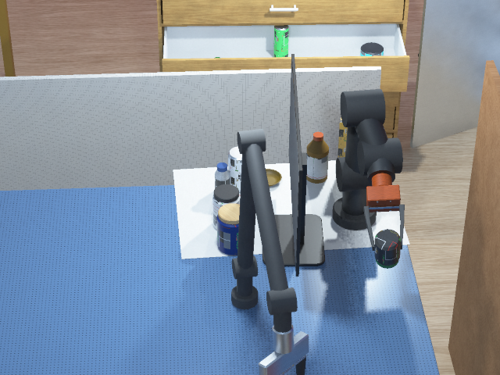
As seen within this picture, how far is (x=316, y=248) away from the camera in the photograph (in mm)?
3529

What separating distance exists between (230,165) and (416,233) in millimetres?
1254

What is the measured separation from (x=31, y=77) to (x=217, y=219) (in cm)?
85.1

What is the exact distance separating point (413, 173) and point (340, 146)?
1363 millimetres

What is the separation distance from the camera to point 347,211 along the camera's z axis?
11.830ft

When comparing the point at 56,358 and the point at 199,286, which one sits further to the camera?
the point at 199,286

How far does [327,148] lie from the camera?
373.7 centimetres

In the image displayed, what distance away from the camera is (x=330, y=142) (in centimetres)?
413.6

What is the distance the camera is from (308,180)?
12.437ft

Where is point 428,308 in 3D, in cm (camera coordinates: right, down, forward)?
(61.0, 41.5, 440.8)

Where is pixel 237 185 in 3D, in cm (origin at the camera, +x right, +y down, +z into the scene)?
(-3.5, -0.6, 372.7)

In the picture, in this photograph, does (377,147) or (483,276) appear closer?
(377,147)

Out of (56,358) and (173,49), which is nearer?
(56,358)

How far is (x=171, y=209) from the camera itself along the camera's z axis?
3.681 m

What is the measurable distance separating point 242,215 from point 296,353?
405 mm

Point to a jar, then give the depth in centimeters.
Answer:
(387, 248), 320.2 centimeters

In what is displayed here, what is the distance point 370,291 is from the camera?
340.5 centimetres

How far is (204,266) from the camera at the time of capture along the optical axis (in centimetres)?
348.1
